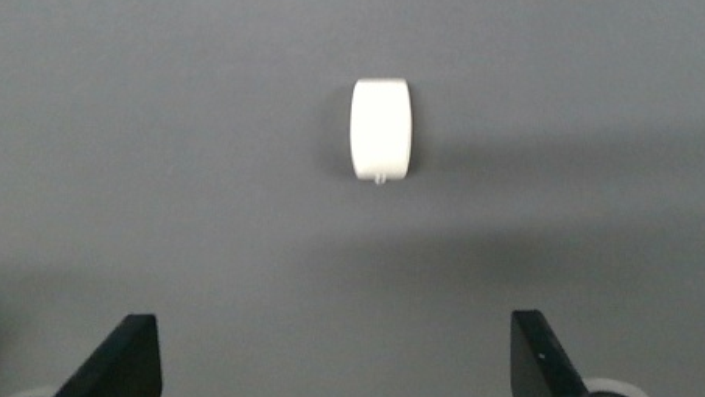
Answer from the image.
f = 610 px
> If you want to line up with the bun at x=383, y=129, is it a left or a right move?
Right
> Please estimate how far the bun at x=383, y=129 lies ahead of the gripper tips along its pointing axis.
Roughly 218 millimeters
